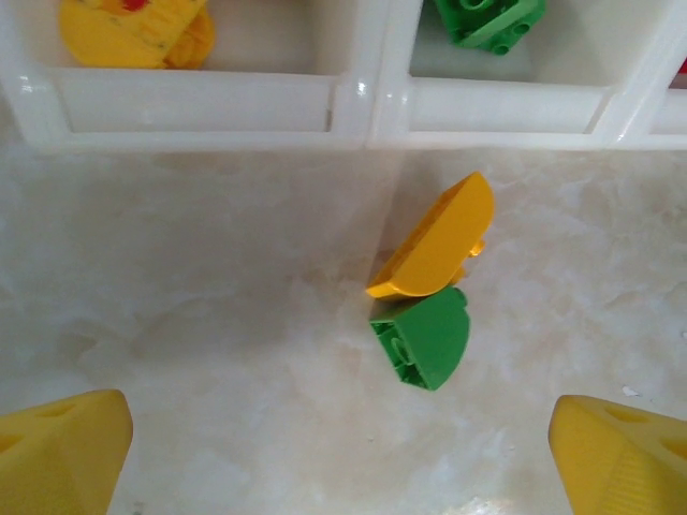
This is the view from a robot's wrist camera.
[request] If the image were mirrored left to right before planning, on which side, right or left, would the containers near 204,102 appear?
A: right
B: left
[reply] A
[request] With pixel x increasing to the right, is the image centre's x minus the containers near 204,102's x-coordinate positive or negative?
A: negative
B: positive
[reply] B
